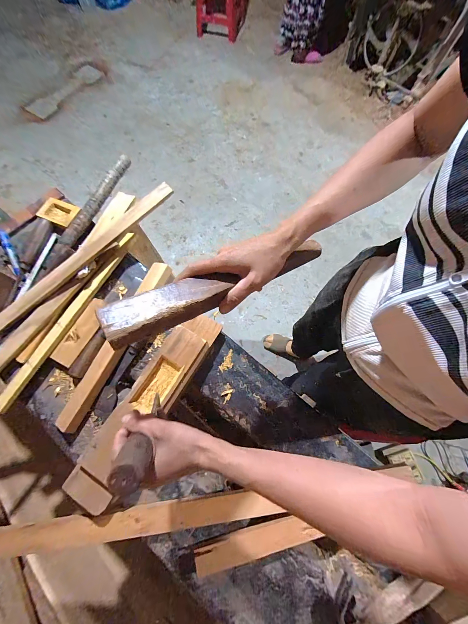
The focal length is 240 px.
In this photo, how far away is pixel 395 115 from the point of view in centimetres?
171.8

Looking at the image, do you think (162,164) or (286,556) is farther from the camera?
(162,164)

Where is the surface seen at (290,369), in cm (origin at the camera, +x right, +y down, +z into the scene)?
(27.2, 27.8, 116.2)

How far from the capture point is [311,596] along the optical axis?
0.427 meters

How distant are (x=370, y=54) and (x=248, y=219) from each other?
132.8cm

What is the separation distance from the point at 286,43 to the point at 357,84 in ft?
2.110

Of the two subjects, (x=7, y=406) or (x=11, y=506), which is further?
(x=11, y=506)

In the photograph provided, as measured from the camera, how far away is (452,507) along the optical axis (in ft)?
0.652

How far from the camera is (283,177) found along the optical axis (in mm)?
1540

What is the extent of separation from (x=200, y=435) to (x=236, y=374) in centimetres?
25.1

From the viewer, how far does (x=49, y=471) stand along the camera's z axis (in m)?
0.758

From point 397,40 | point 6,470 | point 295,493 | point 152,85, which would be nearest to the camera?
point 295,493

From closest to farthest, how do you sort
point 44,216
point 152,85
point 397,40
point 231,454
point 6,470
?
point 231,454 < point 44,216 < point 6,470 < point 397,40 < point 152,85

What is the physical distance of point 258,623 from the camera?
41.7 cm

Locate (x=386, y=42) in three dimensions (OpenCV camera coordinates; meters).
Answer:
(0.935, -1.652, 1.475)

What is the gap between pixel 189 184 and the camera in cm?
148.9

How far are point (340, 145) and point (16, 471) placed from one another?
230.2cm

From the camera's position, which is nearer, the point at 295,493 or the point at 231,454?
the point at 295,493

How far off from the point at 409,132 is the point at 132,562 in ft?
3.683

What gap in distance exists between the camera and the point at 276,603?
42.6cm

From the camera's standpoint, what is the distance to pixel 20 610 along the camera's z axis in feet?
2.353

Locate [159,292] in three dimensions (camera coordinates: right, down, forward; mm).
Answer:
(-88, -23, 286)

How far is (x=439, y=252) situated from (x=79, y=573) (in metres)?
1.028
